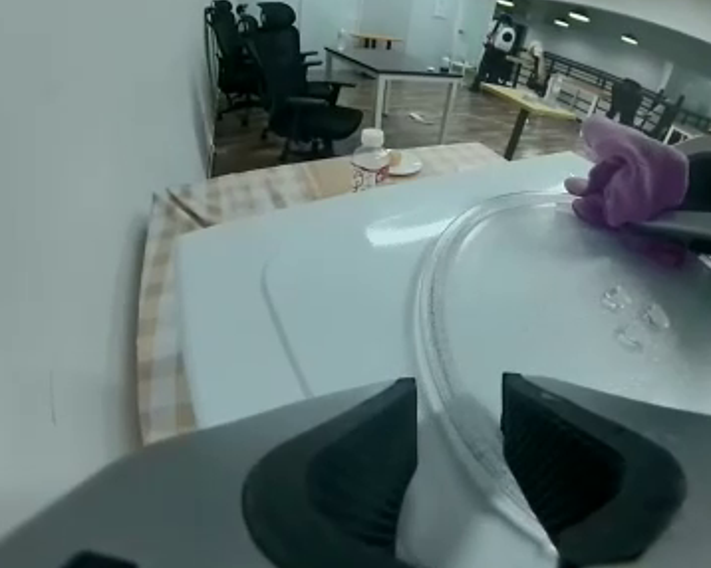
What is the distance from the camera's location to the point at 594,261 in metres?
0.140

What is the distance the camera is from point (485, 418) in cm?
11.3

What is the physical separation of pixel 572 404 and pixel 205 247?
0.204 metres

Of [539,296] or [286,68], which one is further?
[286,68]

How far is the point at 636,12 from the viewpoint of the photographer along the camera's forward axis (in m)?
2.011

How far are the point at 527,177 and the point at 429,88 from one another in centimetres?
470.2

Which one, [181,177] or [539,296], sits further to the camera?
[181,177]

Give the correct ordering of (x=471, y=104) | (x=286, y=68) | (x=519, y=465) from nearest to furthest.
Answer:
(x=519, y=465) < (x=286, y=68) < (x=471, y=104)

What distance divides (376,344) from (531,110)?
2.203m

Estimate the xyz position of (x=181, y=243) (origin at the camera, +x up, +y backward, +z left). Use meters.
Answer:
(0.023, -0.194, 0.113)

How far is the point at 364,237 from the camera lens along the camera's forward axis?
7.90 inches

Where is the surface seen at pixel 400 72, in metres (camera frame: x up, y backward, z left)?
(1.481, -1.807, -0.234)

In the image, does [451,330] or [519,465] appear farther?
[451,330]

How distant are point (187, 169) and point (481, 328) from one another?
5.441 feet

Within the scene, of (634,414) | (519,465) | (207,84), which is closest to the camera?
(634,414)

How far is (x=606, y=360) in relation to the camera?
0.366ft

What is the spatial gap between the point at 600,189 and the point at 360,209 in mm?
180

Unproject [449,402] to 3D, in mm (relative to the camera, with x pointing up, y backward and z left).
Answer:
(-50, -119, -36)

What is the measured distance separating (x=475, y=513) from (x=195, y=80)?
2465mm

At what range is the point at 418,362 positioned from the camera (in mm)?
133

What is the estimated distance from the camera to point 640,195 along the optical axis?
4.89 inches

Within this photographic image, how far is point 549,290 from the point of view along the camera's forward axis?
0.440 ft

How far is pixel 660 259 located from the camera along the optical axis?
15.3 centimetres
